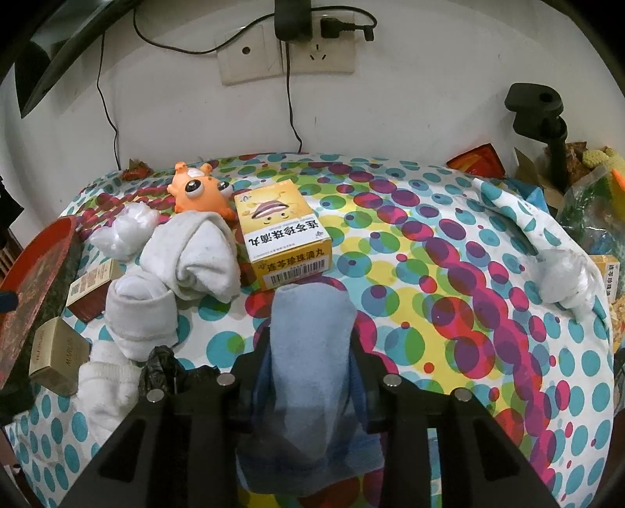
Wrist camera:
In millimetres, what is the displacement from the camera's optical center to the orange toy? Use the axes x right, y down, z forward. (-96, -68, 178)
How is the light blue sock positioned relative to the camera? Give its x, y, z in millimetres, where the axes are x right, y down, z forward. (0, 68, 78)
